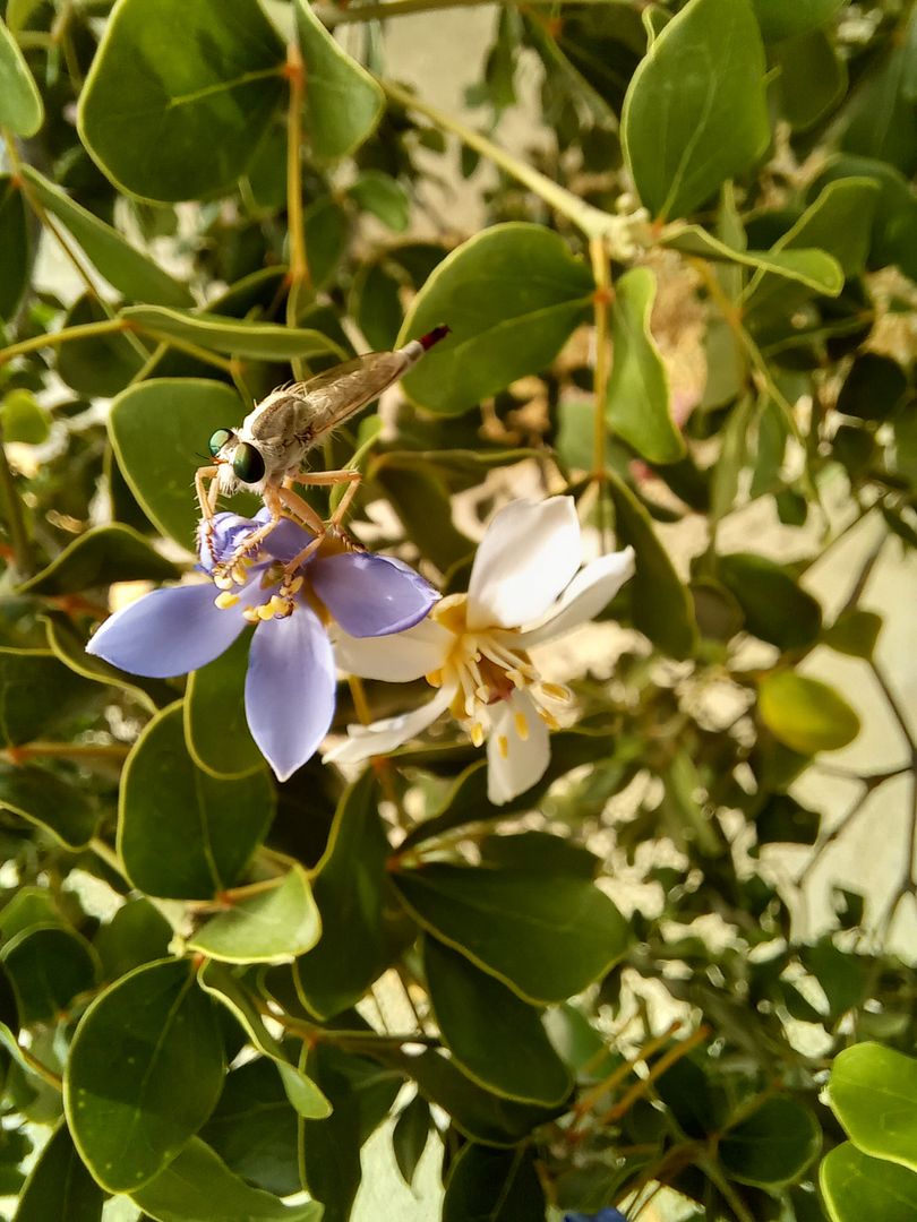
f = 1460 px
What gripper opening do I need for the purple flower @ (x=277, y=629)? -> 2.4 centimeters
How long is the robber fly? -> 2.0 centimeters
